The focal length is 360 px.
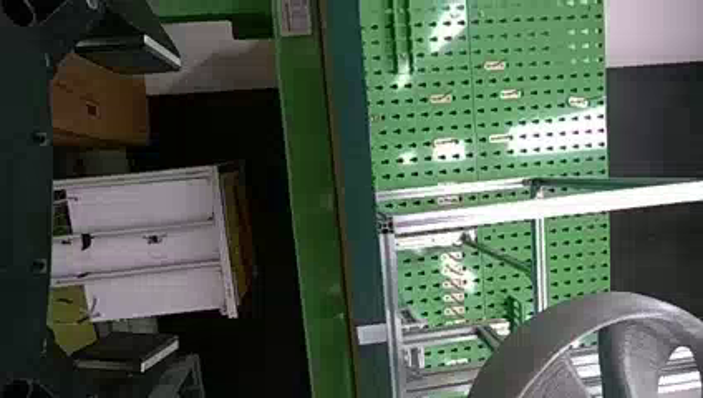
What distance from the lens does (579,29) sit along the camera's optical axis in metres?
1.249

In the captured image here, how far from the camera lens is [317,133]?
18.07 inches

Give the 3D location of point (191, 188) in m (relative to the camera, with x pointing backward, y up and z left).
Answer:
(-0.817, 0.030, 0.364)

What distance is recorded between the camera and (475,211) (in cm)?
39.2

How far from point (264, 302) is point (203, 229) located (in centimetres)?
50.6

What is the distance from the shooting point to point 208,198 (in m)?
0.824

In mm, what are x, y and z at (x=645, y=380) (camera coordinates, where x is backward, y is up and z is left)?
(-318, -161, -265)

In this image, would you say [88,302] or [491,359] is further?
[88,302]

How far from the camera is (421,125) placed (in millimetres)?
1226

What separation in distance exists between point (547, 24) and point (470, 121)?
1.439ft

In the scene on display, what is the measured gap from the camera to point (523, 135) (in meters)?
1.260

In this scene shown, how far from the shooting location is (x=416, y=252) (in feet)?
4.130

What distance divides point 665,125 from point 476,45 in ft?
2.756

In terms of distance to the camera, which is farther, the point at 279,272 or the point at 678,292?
the point at 678,292

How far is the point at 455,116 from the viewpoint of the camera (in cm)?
123.3

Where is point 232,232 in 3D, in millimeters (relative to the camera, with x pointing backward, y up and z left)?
(-894, -79, 294)

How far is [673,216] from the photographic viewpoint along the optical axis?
1419 millimetres

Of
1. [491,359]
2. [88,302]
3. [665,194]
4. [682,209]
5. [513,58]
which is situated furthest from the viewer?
[682,209]

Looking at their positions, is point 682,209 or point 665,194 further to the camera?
point 682,209

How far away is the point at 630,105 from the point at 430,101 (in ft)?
2.652

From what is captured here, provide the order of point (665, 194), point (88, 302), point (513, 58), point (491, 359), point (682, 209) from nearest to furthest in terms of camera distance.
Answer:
point (491, 359) < point (665, 194) < point (88, 302) < point (513, 58) < point (682, 209)

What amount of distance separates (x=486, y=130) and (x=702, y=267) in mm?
1120

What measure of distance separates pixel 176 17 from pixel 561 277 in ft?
5.021
